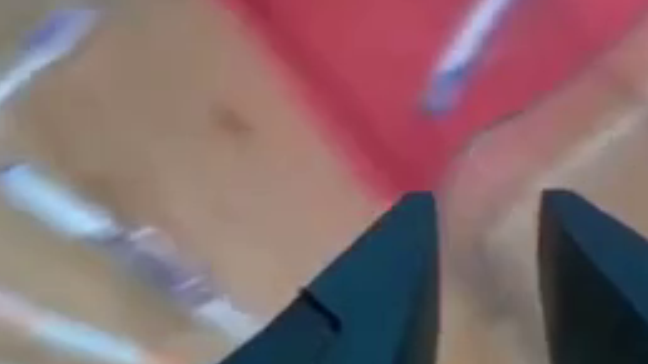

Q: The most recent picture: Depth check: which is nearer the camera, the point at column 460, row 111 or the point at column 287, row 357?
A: the point at column 287, row 357
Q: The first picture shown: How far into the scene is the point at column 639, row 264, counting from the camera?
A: 8.1 cm
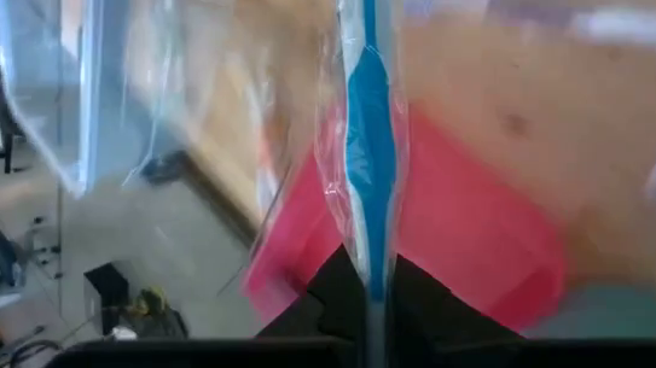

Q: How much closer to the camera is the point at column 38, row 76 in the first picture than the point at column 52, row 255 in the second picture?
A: 335.3 cm
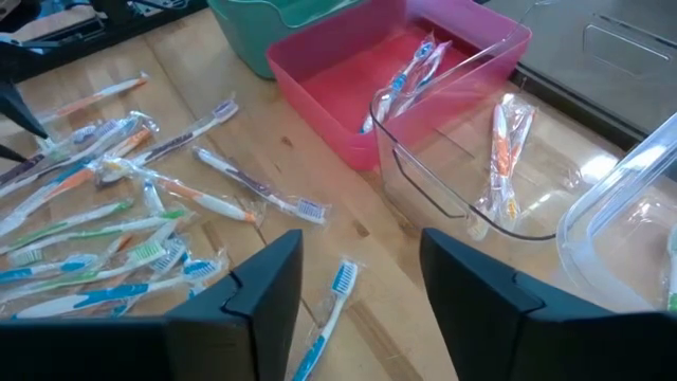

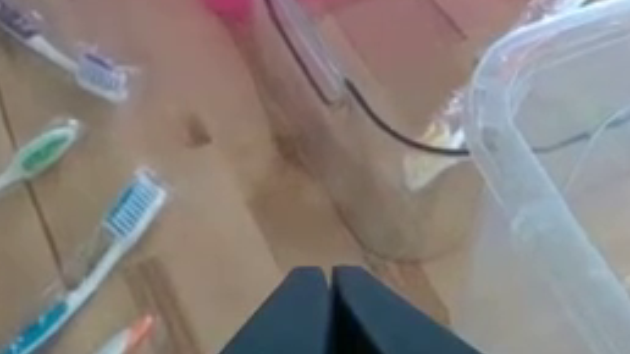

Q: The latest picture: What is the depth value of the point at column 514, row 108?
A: 22.4 cm
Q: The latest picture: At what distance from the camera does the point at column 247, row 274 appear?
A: 34.3 cm
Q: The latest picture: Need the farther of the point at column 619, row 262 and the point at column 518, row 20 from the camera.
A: the point at column 518, row 20
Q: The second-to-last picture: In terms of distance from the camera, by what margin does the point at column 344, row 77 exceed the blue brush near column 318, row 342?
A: 19.0 cm
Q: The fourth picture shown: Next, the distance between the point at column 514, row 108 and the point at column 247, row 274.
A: 15.8 cm
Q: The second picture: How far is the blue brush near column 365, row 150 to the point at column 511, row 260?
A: 24.8 cm
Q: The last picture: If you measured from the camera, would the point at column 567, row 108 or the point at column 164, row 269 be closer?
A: the point at column 567, row 108
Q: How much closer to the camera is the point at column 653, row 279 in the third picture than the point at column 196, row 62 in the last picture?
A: 11.7 cm
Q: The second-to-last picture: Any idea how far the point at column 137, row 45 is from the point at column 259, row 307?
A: 63.2 cm
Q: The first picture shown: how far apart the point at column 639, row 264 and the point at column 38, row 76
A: 35.9 cm
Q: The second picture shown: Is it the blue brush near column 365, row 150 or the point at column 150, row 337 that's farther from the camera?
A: the point at column 150, row 337
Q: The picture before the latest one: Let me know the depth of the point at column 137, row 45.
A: 55.4 cm
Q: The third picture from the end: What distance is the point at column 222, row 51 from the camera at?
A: 42.5 cm
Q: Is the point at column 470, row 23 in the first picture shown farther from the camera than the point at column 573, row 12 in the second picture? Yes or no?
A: yes
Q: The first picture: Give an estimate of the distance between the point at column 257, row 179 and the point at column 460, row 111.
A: 9.4 cm
